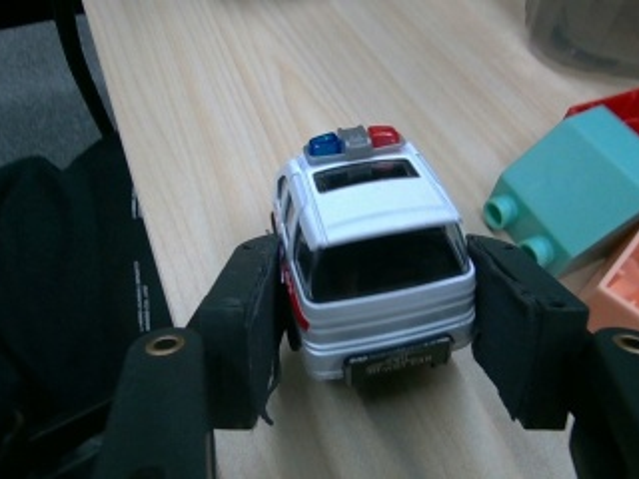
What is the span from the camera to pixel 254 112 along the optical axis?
165 mm

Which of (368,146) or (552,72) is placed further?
(552,72)

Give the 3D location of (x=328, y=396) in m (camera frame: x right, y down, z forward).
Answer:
(0.002, 0.039, 0.108)

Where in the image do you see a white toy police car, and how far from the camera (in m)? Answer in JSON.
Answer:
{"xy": [374, 266], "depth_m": 0.078}

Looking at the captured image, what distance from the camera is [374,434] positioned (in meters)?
0.10

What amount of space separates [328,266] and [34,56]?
1349 mm

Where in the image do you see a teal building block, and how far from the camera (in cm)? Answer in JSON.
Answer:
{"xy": [584, 184], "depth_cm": 11.0}

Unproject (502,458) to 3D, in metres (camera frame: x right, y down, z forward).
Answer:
(0.043, 0.051, 0.099)

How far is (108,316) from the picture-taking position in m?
0.19

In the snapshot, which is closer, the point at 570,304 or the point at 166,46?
the point at 570,304

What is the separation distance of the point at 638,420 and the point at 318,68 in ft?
0.53

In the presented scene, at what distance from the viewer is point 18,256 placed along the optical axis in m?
0.20

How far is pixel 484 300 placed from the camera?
0.267 feet

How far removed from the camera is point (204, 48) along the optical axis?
0.613ft

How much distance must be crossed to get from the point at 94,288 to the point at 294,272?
0.485 feet

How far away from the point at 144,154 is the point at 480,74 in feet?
0.44

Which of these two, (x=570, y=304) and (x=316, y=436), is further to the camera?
(x=316, y=436)

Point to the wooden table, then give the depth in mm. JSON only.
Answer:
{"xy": [244, 90], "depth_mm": 171}

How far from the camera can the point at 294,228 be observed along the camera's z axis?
83 millimetres

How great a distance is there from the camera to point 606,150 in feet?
0.35
